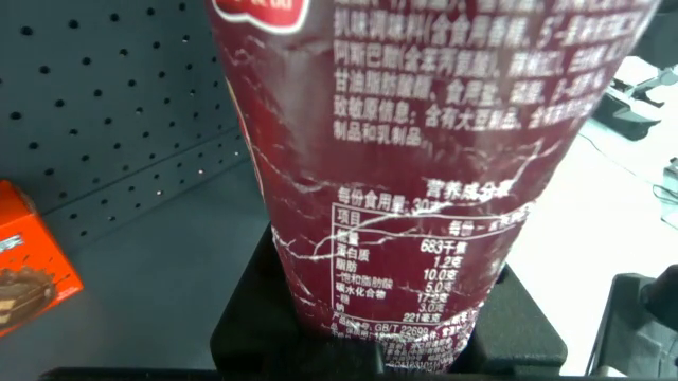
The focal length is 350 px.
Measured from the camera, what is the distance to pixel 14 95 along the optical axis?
0.669ft

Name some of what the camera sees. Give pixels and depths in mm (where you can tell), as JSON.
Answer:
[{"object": "tilted tube", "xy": [412, 159], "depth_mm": 40}, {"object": "orange box", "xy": [25, 264]}]

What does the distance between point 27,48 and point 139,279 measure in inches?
6.75

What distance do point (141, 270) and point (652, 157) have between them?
4.987ft

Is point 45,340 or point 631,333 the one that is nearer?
point 45,340

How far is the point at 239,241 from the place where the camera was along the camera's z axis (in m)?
0.327

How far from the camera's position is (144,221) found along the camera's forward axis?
312 mm

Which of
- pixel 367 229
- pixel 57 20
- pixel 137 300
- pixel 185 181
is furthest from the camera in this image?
pixel 185 181

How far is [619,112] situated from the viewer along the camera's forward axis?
3.980ft

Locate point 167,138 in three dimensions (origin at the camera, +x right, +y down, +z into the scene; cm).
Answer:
(-15.3, -5.1, 30.6)

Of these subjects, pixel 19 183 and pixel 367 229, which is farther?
pixel 19 183

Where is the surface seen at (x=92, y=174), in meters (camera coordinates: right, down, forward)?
(-0.192, -0.017, 0.265)

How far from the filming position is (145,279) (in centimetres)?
27.4

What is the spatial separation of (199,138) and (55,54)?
13.6 centimetres

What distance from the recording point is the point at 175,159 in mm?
324

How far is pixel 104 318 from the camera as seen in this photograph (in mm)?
246

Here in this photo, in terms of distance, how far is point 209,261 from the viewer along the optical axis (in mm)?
302

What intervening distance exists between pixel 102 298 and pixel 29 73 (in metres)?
0.159
